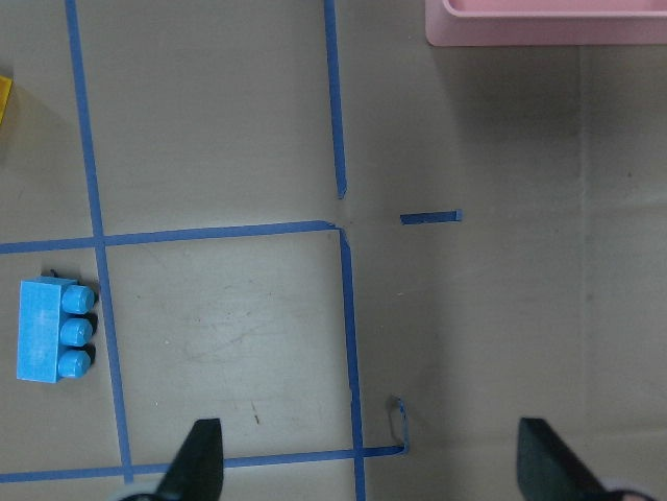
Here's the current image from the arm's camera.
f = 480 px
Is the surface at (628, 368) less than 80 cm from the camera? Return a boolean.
True
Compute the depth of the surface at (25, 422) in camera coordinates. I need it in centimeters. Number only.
49.2
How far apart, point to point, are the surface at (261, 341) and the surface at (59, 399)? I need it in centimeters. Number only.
21.3
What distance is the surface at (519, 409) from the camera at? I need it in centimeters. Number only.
50.2
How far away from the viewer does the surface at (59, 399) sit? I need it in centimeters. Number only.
49.0
